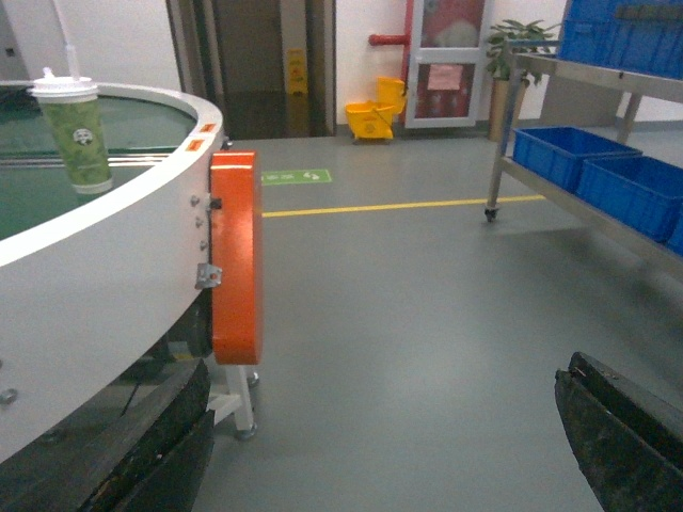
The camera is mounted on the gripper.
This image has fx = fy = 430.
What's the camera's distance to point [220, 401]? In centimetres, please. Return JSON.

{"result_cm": 115.3}

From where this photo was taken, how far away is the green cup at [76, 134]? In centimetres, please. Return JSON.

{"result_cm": 66.9}

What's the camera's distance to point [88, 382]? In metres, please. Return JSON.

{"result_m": 0.587}

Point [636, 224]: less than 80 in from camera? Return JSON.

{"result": true}

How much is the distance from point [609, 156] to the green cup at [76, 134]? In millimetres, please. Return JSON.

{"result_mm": 1940}

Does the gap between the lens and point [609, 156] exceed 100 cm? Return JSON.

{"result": true}

